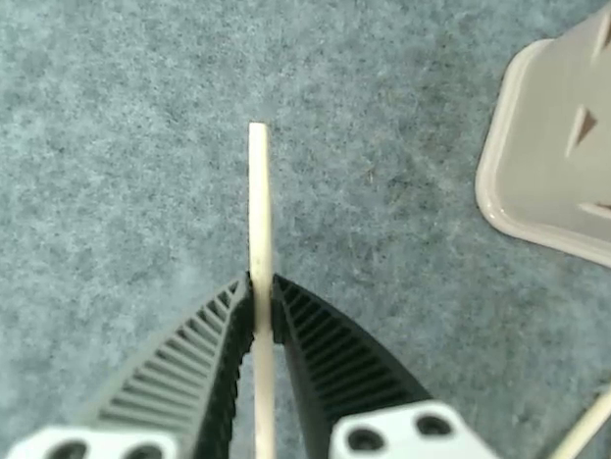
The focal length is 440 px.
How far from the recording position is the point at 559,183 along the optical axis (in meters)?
0.127

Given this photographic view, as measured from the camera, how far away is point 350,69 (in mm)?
160

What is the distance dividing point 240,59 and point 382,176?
65 millimetres

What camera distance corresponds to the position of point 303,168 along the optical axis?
15.6 cm

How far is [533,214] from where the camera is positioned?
14.8 centimetres

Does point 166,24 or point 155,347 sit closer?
point 155,347

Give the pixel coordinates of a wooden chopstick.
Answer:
(258,189)

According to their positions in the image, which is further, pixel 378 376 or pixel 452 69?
pixel 452 69

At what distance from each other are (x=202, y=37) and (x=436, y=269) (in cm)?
11.6

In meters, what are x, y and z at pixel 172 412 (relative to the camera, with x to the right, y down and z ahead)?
(-0.024, 0.033, 0.080)

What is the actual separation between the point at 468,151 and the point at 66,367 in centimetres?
15.6

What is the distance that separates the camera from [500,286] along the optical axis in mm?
157

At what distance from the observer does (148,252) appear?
0.491ft

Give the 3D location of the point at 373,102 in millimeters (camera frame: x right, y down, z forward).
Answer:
(24, -46, 160)

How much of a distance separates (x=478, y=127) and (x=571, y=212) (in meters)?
0.049

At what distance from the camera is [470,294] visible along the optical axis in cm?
15.7

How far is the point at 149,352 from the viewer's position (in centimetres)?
9.5
